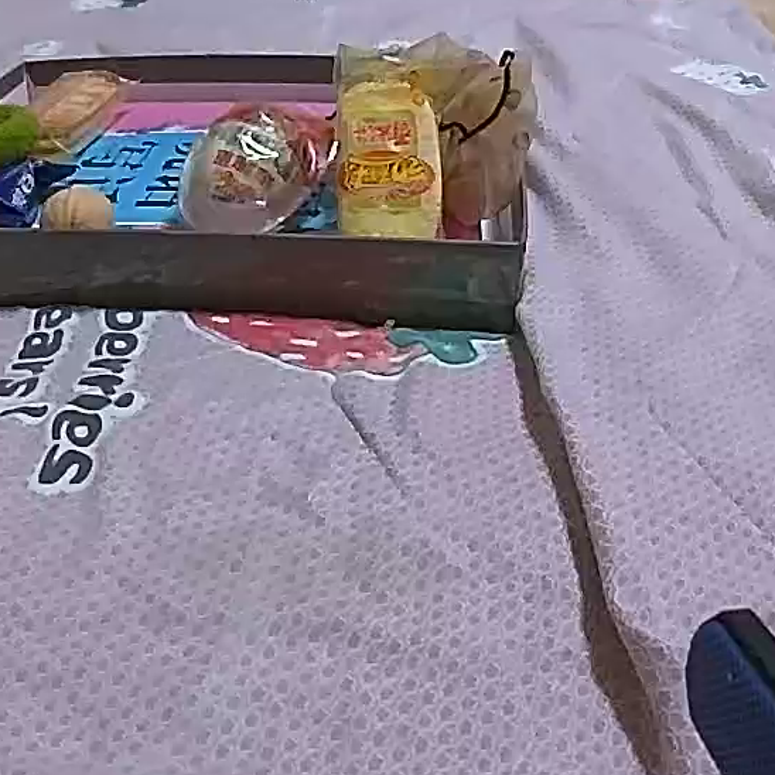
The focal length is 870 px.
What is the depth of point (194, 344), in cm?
31.0
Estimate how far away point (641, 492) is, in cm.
22.9
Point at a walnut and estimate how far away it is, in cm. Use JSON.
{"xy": [78, 210], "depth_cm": 34.7}
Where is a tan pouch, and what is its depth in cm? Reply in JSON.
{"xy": [485, 139], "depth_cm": 34.1}
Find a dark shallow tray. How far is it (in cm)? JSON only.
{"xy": [174, 273], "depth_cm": 32.7}
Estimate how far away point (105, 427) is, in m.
0.263
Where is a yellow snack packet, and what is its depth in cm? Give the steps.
Pixel: (389, 160)
Endpoints: (338, 144), (440, 144)
Size in the image = 440 - 338 = 102 px
Physical size ≈ 3.9 cm
Distance = focal length * physical size / size in the image = 870 * 3.9 / 102 = 33.3 cm
